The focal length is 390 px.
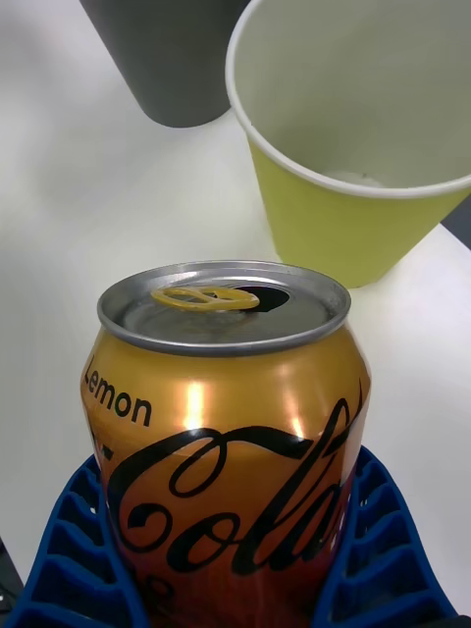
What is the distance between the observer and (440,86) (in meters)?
0.323

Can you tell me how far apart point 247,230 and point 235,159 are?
0.111m

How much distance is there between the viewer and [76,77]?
23.93 inches

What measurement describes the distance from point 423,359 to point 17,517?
18.29 inches

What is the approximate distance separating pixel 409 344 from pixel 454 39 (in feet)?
0.900

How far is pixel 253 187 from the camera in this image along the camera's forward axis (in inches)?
19.81

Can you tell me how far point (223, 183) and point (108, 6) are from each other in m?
0.218

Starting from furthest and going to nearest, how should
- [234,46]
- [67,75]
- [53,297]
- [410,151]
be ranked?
[67,75] > [53,297] > [410,151] > [234,46]

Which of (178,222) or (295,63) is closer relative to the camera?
(295,63)

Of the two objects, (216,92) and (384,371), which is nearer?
(384,371)

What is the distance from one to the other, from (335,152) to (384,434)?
0.318 m

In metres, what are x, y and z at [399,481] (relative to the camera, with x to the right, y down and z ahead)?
(0.168, 0.164, 0.382)

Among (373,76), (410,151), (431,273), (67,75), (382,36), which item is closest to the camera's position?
(382,36)

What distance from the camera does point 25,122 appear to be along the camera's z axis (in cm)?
58.8

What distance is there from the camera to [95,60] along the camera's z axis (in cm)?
61.4

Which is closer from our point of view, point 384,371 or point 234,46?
point 234,46

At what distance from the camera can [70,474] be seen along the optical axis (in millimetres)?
416

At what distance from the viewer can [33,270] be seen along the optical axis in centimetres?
50.2

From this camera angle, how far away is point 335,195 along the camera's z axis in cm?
23.0

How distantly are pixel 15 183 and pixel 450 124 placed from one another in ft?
1.803

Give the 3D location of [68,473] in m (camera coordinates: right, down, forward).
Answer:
(-0.178, 0.170, 0.417)

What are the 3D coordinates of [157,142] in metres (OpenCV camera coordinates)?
(-0.105, -0.249, 0.547)

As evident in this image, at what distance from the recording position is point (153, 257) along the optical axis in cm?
49.1
